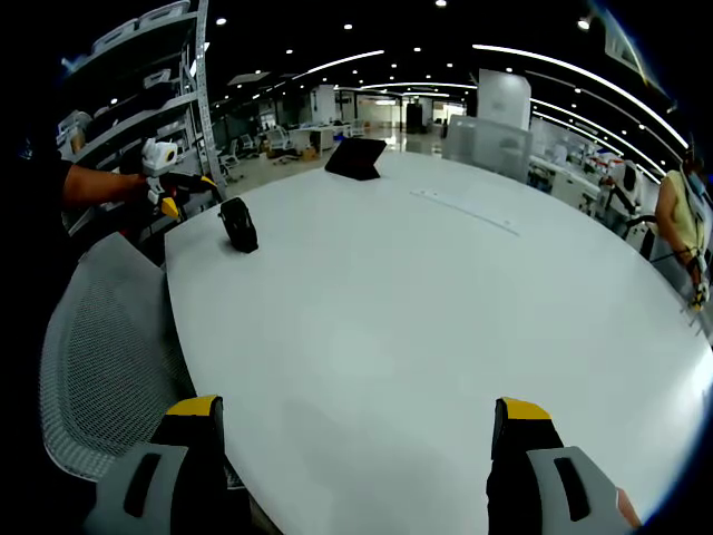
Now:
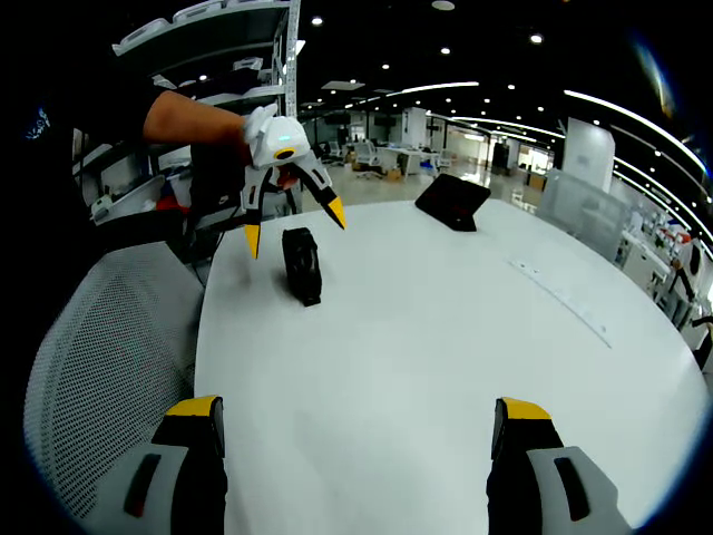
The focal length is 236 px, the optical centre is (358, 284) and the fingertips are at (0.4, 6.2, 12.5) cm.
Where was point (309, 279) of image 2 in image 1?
[246, 233]
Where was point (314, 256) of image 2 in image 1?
[247, 215]
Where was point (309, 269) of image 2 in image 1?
[245, 224]
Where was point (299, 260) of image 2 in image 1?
[237, 219]
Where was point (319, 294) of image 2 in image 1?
[256, 241]
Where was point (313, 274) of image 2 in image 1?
[249, 228]
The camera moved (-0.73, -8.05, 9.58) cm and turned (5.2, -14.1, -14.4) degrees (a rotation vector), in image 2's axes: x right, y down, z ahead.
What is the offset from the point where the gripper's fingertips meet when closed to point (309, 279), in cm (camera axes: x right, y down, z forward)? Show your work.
In image 1: (246, 233)
Lens distortion: too large to triangulate
Depth by eye ≈ 31.1 cm
Right of the camera = (x - centre x) × depth / focal length = (309 - 358) × 31.1 / 236 = -6.5 cm
Down from the camera = (y - centre y) × depth / focal length = (279 - 284) × 31.1 / 236 = -0.7 cm
From the fingertips = (right, down, depth) - fingertips = (-6.5, -0.7, 31.1) - (0.4, 6.2, 12.5) = (-6.9, -6.9, 18.6) cm
If I closed now, would that point be between the fingertips? no
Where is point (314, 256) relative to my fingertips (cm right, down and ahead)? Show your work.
In image 1: (247, 215)
Lens distortion: too large to triangulate
Depth by eye ≈ 31.0 cm
Right of the camera = (x - centre x) × depth / focal length = (314 - 358) × 31.0 / 236 = -5.8 cm
Down from the camera = (y - centre y) × depth / focal length = (256 - 284) × 31.0 / 236 = -3.7 cm
From the fingertips = (right, down, depth) - fingertips = (-5.8, -3.7, 31.0) - (0.4, 6.2, 12.5) = (-6.2, -9.9, 18.5) cm
If I closed now, would that point be between the fingertips? no
